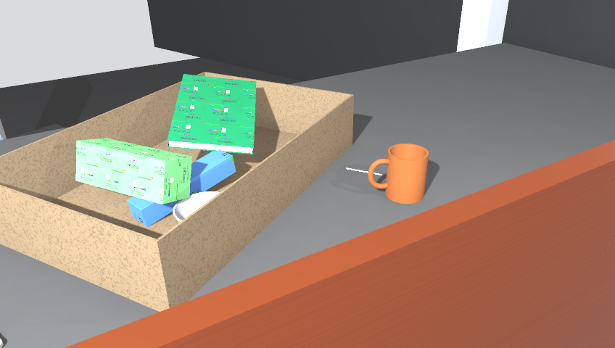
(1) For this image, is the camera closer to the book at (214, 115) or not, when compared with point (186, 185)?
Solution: no
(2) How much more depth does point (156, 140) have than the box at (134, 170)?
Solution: 0.307m
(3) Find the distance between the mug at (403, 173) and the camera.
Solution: 0.870m
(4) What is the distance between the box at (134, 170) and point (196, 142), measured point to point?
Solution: 0.143m
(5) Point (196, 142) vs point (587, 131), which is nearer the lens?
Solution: point (196, 142)
